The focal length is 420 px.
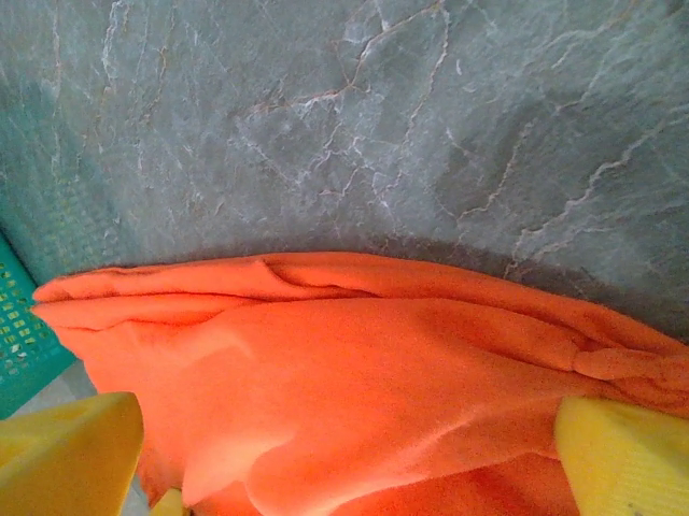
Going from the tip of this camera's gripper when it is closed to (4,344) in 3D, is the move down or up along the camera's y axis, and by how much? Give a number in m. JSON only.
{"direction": "down", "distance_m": 0.055}

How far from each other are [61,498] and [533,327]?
0.097 metres

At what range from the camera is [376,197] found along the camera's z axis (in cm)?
11.7

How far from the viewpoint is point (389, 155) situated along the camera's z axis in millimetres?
109

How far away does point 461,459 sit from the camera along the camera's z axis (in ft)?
0.366

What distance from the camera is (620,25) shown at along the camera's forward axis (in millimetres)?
70

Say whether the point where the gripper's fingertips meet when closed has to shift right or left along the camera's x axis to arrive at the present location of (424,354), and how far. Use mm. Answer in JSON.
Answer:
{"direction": "right", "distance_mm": 19}

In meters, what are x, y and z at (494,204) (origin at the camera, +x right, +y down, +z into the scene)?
(0.034, -0.011, 0.097)

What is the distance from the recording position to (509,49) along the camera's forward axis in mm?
81

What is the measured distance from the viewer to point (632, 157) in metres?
0.077

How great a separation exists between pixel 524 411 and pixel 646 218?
0.173ft

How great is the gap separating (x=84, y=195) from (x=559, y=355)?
0.273m

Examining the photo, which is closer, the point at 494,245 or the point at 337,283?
the point at 494,245

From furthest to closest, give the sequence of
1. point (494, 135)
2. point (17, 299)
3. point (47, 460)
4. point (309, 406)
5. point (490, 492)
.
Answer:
point (17, 299)
point (309, 406)
point (490, 492)
point (494, 135)
point (47, 460)

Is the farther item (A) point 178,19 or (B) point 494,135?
(A) point 178,19

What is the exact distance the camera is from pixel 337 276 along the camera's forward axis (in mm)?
128

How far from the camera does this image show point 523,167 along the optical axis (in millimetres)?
89

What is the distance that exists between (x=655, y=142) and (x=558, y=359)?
4.9 centimetres

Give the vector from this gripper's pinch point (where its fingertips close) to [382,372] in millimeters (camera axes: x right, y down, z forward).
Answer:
(9, -1, 27)

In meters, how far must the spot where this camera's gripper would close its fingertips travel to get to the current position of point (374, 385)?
0.031

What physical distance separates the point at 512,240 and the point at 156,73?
0.141 m

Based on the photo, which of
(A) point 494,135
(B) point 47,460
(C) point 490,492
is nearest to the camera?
(B) point 47,460

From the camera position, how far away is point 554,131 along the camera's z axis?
8.3 centimetres

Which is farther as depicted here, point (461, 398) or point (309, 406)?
point (309, 406)

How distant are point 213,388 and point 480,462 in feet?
0.436

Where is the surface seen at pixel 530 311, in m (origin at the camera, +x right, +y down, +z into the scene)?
(0.043, 0.013, 0.099)

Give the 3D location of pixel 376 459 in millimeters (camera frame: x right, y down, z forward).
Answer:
(8, 63, 128)
